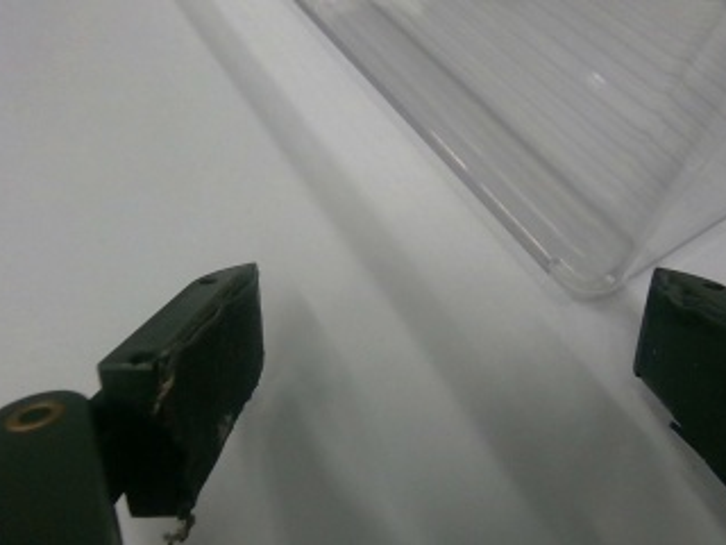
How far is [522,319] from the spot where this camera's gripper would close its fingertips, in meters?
0.022

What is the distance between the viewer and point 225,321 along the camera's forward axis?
0.078 metres

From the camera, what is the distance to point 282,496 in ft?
0.330

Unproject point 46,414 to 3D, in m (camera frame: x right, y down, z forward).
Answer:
(-0.036, 0.016, 0.060)

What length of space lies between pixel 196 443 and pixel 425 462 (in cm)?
5.1

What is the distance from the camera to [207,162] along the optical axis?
5.87 inches

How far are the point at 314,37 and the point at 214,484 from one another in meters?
0.150

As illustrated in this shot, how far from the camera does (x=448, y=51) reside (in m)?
0.172

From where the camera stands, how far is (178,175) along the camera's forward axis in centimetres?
14.7

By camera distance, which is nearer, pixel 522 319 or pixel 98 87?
pixel 522 319

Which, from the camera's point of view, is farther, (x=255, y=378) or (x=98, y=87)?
(x=98, y=87)

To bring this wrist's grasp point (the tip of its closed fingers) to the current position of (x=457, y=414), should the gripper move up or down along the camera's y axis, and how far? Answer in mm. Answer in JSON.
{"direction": "down", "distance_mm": 24}

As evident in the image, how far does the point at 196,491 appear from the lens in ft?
0.226

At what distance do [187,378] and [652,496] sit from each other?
92mm

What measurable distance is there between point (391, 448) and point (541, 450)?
1.24 inches

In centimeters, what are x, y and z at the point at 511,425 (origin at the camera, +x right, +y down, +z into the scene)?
(3.2, 3.3, 10.4)

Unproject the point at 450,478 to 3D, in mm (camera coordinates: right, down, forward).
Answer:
(18, 42, 100)

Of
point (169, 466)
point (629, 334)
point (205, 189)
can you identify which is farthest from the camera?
point (205, 189)

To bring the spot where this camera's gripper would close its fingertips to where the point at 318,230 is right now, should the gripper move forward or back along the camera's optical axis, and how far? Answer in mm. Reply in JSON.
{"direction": "forward", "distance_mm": 22}

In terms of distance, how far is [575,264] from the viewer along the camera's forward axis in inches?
4.86

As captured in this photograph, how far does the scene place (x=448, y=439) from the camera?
0.339ft

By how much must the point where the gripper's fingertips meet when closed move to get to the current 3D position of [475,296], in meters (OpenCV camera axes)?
(0.010, -0.001, 0.009)

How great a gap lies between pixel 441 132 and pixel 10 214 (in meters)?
0.125

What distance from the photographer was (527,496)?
9.7 centimetres

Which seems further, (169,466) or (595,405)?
(595,405)

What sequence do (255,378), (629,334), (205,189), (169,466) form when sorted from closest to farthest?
1. (169,466)
2. (255,378)
3. (629,334)
4. (205,189)
